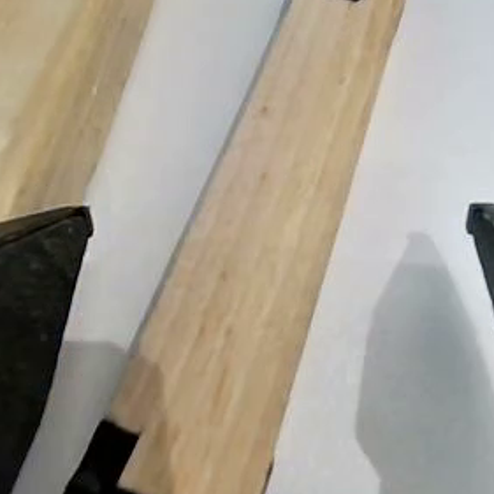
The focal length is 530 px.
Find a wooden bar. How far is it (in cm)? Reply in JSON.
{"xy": [215, 359], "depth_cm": 9.0}
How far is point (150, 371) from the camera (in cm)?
9.0
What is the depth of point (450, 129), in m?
0.131
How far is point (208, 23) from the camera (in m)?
0.148
